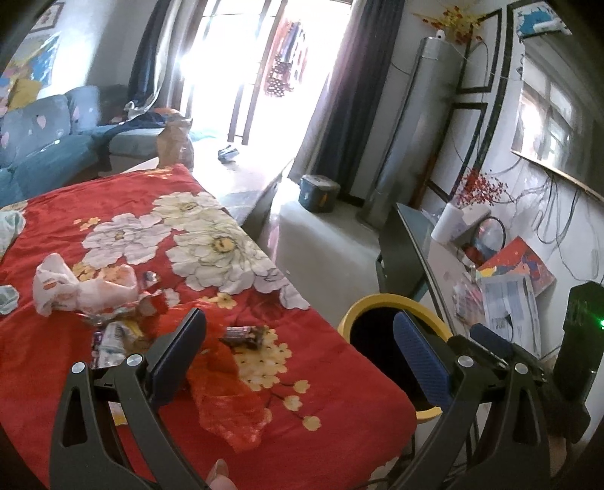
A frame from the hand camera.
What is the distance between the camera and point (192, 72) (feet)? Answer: 6.0
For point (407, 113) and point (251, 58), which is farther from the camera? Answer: point (251, 58)
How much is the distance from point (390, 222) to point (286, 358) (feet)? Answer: 4.1
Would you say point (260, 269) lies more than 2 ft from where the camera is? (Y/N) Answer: N
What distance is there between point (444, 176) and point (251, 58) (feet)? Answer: 7.0
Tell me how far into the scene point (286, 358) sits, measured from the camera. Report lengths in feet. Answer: 0.7
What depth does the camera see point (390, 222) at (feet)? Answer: 4.3
